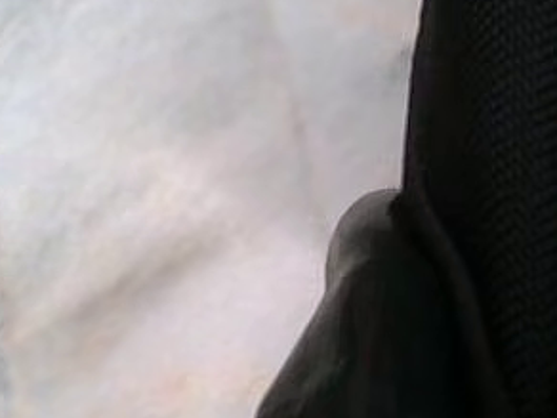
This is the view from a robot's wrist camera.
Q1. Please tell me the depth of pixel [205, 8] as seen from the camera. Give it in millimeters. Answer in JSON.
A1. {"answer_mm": 797}

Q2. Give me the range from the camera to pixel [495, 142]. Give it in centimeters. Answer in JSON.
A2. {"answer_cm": 6.4}

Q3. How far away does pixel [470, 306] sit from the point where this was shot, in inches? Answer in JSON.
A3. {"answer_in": 2.4}

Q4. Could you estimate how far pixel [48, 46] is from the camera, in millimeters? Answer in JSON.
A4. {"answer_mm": 826}

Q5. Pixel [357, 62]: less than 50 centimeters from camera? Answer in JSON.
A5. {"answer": false}

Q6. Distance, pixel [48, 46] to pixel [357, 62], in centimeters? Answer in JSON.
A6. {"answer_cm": 32.0}

